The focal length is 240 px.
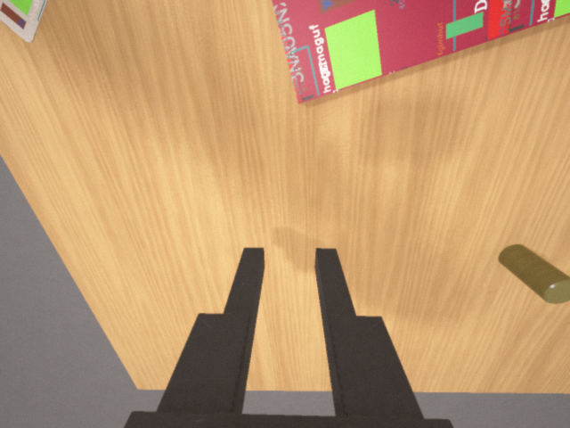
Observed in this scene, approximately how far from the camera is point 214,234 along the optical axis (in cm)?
22.1

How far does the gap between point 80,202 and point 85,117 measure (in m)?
0.076

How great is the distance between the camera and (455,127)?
17.2 cm

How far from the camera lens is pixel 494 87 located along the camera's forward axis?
0.527ft

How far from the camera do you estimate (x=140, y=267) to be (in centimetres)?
24.3

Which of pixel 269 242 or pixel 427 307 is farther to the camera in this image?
pixel 427 307

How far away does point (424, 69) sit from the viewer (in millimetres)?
158

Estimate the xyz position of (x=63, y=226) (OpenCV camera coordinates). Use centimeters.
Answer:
(-20.4, 1.1, 22.4)

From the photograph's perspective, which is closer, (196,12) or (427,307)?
(196,12)

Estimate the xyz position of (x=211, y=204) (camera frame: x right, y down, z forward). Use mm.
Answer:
(-63, -8, 208)

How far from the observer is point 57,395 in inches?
74.86

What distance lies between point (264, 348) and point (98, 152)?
0.857ft

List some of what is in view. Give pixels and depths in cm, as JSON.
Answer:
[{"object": "cylinder", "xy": [536, 274], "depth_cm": 18.5}]

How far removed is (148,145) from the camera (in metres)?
0.187

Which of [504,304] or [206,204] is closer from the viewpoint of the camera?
[206,204]

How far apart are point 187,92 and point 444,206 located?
0.709ft

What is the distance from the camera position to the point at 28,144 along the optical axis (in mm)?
191

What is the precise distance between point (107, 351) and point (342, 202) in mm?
2096
